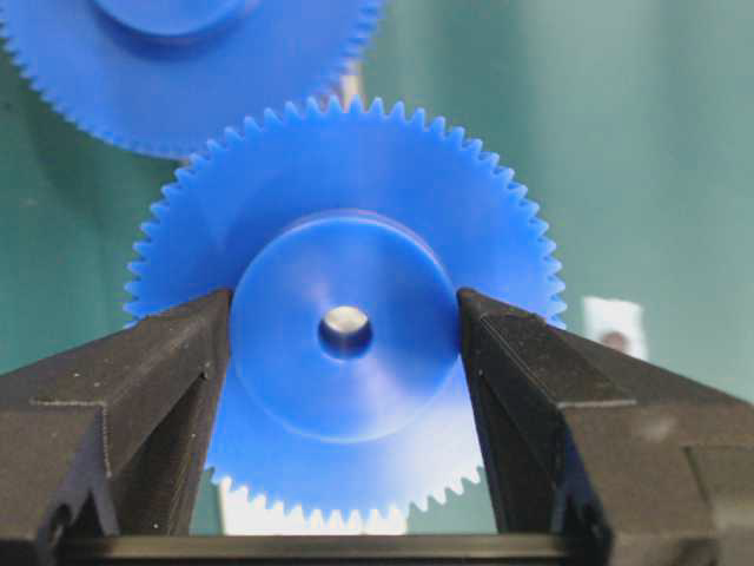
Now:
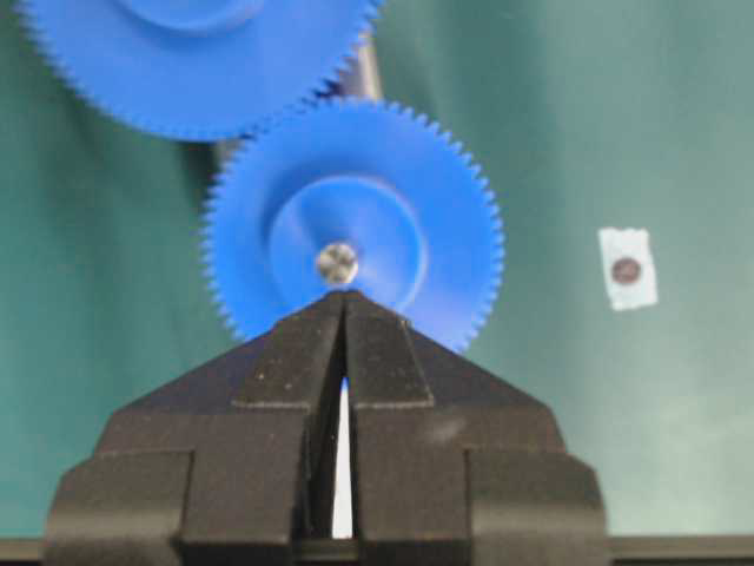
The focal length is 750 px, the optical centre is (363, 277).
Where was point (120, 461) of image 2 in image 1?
on the gripper
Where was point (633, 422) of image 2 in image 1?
hidden
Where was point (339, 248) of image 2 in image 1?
moved
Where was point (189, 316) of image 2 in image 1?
hidden
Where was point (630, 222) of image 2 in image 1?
[622, 293]
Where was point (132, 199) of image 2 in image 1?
[87, 215]
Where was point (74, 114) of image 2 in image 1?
[38, 119]
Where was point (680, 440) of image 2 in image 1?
hidden
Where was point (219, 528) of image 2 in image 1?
on the gripper
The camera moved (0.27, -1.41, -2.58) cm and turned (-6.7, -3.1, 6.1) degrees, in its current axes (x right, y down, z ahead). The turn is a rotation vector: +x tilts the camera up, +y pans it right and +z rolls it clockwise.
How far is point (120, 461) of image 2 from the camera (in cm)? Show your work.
Same point in image 1: it moves with the camera, so can't triangulate
Depth by eye ~ 8.6 cm
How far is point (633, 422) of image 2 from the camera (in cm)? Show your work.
Same point in image 1: hidden, so can't triangulate
Depth by eye ~ 28.6 cm
